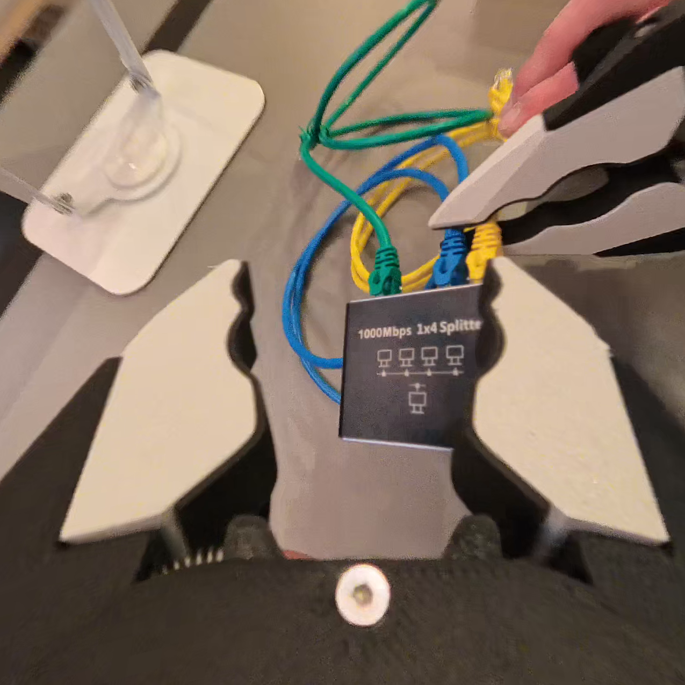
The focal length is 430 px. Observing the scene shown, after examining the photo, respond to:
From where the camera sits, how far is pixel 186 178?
1.230ft

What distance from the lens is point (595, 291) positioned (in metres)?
0.268

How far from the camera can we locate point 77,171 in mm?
409

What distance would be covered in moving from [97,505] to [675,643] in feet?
0.245

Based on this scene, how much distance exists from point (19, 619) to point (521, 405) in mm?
75

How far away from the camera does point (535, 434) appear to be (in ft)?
0.238

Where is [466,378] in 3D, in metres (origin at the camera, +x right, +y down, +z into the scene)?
(0.049, 0.013, 0.167)

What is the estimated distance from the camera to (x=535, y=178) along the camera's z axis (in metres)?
0.152

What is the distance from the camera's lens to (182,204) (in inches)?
14.55

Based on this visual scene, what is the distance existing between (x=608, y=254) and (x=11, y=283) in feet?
1.558

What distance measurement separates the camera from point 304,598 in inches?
2.07

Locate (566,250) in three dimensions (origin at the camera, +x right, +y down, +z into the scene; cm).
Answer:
(9.6, -4.0, 17.5)

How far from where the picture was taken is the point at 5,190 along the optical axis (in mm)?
440

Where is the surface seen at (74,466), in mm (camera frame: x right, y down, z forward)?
(-41, 18, 72)

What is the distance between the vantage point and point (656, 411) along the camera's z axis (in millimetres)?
75
